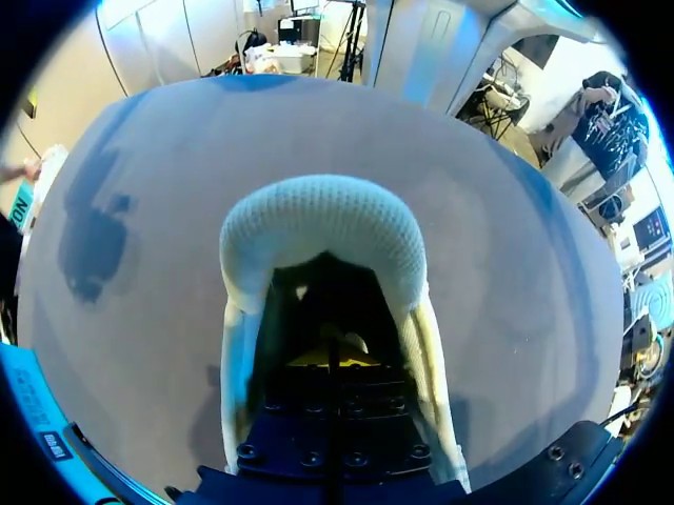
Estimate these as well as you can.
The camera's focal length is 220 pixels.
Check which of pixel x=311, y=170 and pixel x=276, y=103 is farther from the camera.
pixel x=276, y=103

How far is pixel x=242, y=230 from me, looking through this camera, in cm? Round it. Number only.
5

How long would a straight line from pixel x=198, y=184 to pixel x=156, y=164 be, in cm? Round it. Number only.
9

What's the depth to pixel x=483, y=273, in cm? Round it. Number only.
16

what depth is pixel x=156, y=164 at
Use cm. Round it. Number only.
18

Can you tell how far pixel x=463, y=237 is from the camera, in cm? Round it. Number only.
17

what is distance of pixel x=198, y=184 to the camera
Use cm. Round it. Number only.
17

